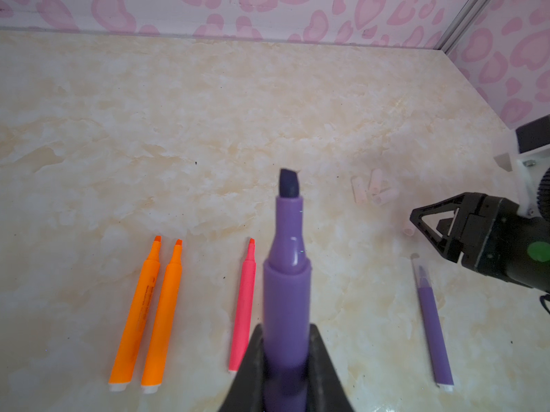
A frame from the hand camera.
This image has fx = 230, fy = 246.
Estimate depth: the pen caps seen at (375, 181). [inches]
Answer: Around 13.6 inches.
In terms of distance from the camera, does the surface at (487, 147) exceed the surface at (237, 230)?
Answer: Yes.
Between the surface at (169, 79) and the surface at (534, 164), what's closest to the camera?
Answer: The surface at (534, 164).
Where along the depth axis is the surface at (211, 381), counting from the camera (inches)?
Answer: Around 8.3 inches.
